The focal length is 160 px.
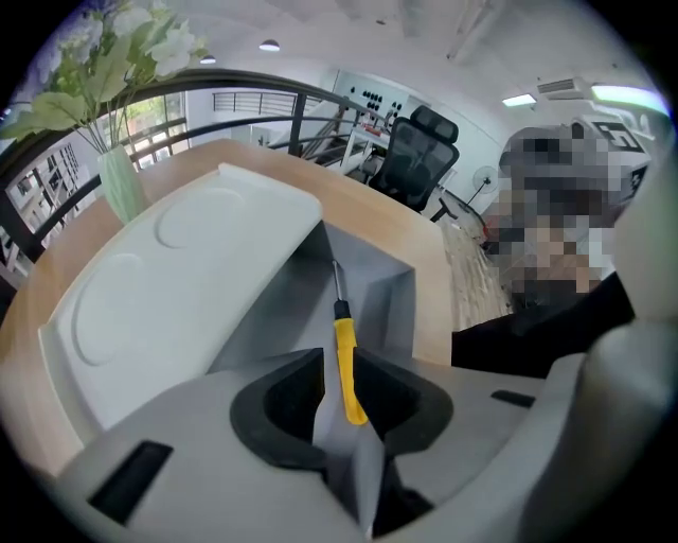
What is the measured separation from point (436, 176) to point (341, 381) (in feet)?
4.399

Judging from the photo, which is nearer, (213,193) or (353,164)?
(213,193)

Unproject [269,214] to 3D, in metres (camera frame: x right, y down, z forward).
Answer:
(-0.059, -0.049, 0.127)

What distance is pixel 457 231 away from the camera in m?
2.425

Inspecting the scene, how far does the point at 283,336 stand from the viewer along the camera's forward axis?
0.138 m

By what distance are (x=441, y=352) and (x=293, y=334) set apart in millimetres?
188

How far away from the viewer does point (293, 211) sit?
13.7 centimetres

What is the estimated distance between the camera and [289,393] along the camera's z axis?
67 millimetres

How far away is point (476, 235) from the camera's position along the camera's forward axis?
2.711m

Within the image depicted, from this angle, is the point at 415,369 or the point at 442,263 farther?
the point at 442,263

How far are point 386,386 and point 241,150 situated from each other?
0.605 m

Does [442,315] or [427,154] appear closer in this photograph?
[442,315]

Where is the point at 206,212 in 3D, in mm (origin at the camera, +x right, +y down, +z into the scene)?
(-112, -50, 109)

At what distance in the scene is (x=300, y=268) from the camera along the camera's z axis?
183 millimetres

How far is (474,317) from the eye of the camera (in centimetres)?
135.5

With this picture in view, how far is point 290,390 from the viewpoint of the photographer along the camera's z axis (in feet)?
0.224

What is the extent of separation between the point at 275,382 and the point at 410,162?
1334 mm

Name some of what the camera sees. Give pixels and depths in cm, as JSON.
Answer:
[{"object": "screwdriver", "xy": [343, 350], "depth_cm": 14.1}, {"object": "container floor", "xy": [387, 308], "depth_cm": 18.3}]
